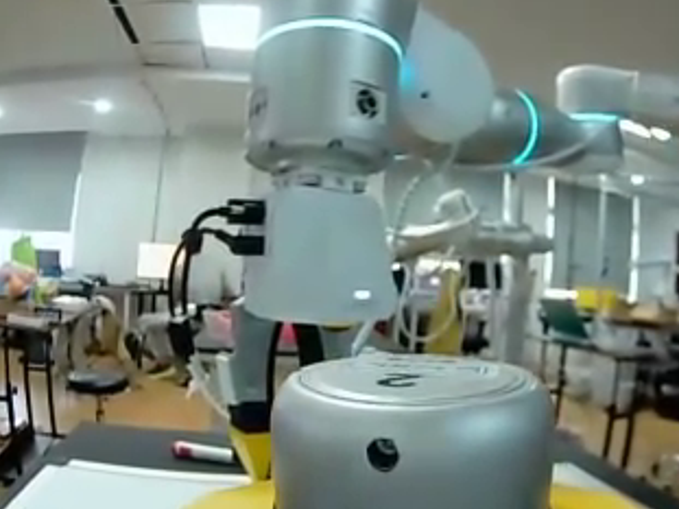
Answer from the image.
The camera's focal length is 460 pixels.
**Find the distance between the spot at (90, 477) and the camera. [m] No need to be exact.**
0.4

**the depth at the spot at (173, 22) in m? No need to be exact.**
2.8

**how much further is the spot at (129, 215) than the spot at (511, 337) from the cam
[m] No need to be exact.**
2.4

